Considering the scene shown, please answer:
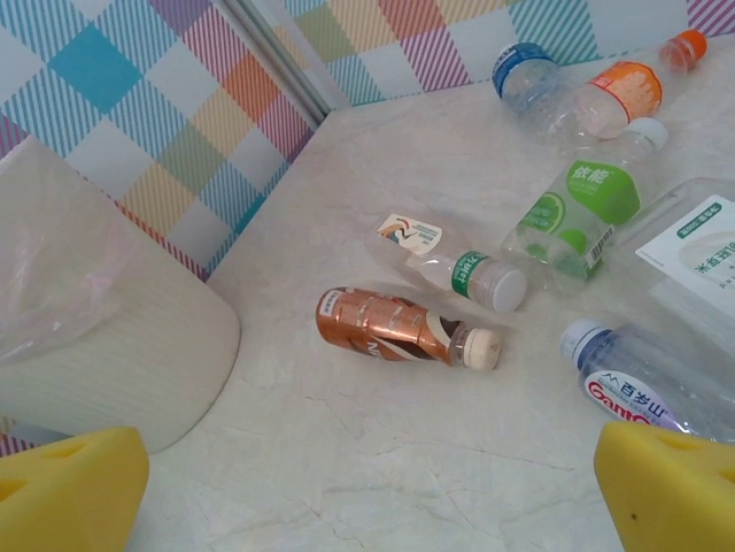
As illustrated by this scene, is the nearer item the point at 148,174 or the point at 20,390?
the point at 20,390

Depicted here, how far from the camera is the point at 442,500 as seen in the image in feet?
1.050

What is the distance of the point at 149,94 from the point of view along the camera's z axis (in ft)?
2.251

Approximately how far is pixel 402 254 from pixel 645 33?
1.191ft

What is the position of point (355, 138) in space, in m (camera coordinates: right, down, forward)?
(-0.011, -0.223, 0.725)

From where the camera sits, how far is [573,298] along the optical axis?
1.161 ft

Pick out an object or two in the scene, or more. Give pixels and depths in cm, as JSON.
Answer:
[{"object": "blue-and-white-label bottle", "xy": [642, 385], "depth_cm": 24.4}]

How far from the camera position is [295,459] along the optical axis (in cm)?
41.5

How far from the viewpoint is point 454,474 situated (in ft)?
1.072

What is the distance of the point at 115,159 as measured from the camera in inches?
26.18

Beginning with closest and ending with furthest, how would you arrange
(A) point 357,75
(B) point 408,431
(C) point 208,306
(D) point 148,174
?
(B) point 408,431
(C) point 208,306
(D) point 148,174
(A) point 357,75

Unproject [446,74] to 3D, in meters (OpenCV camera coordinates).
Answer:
(0.124, -0.299, 0.661)

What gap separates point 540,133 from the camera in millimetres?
453

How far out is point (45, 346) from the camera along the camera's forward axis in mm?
390

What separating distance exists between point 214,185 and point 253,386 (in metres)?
0.411

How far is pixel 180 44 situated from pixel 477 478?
0.740 m

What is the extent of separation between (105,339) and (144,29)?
1.653 feet

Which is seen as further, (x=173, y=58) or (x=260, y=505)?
(x=173, y=58)
